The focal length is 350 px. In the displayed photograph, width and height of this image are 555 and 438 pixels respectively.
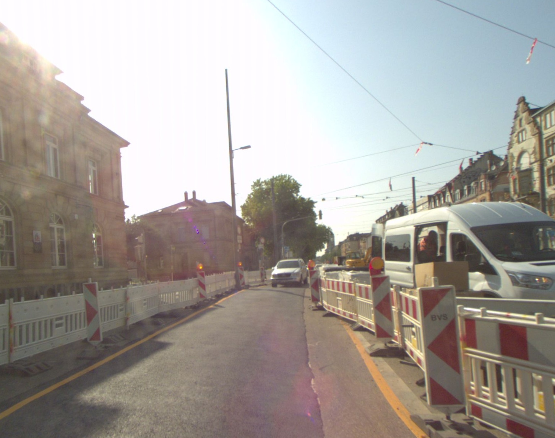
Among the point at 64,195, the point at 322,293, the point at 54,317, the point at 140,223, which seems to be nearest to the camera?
the point at 54,317

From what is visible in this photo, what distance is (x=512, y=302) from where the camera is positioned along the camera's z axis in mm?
6463

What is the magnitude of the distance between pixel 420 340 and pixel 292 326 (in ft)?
21.6

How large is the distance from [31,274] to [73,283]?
272 cm

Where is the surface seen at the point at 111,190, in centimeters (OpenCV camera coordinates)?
(-1082, -191, 2162)

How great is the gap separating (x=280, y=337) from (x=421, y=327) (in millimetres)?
5341

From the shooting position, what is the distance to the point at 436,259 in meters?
10.8

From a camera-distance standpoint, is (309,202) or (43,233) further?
(309,202)

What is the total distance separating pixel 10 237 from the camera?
41.9 feet

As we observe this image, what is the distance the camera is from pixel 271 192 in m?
59.2

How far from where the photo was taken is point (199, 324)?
879cm

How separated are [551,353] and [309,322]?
7.05m

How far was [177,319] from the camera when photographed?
977 centimetres

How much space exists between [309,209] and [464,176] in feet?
116

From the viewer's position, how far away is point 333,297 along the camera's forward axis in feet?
30.4

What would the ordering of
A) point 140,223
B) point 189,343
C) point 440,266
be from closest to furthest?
1. point 189,343
2. point 440,266
3. point 140,223

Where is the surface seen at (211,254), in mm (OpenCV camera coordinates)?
(-9926, 5183, 49595)

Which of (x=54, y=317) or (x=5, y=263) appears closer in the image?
(x=54, y=317)

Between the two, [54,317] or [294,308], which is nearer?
[54,317]

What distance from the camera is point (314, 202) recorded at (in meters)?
60.6

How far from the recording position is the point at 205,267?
49.2 metres

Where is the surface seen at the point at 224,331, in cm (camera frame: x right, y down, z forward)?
(-129, 266, 790)

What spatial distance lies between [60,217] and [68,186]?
60.7 inches
